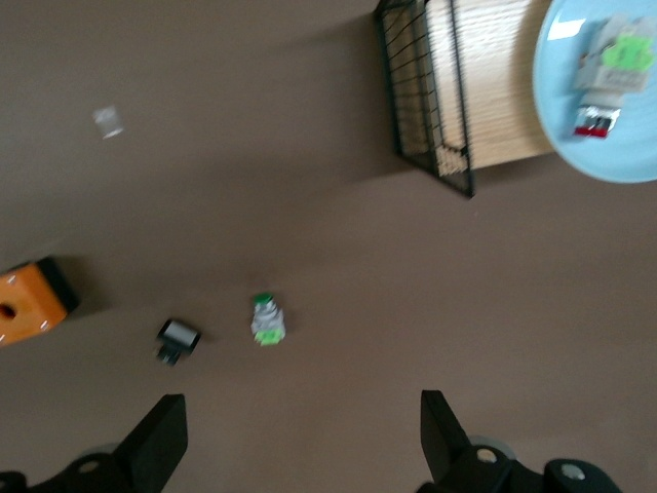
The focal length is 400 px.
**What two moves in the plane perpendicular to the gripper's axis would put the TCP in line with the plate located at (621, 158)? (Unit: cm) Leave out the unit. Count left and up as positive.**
-24.9, 12.4

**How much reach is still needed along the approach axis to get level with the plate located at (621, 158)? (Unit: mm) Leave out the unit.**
172

